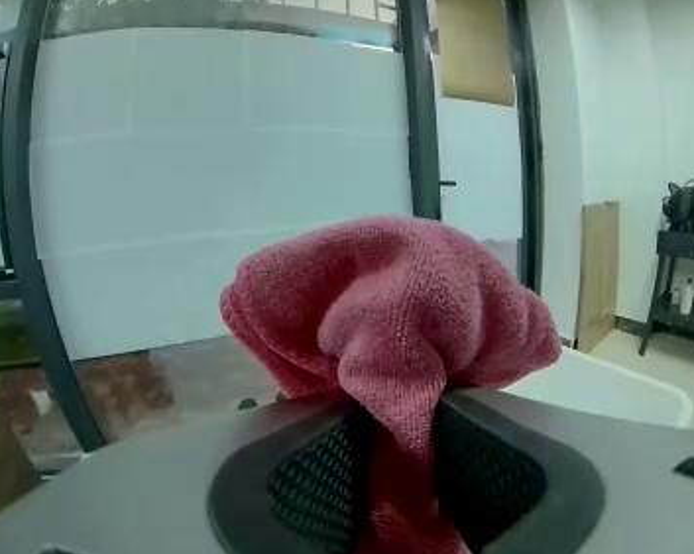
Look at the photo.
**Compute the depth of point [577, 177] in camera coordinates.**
~50.7 inches.

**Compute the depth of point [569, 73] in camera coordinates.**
~44.1 inches.

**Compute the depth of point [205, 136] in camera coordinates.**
~37.2 inches.

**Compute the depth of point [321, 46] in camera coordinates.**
~38.4 inches.

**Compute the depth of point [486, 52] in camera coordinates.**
~47.4 inches.

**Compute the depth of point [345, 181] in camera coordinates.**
~45.6 inches.

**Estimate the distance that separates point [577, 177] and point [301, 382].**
~72.2 inches.

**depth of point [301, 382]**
~4.5 inches.

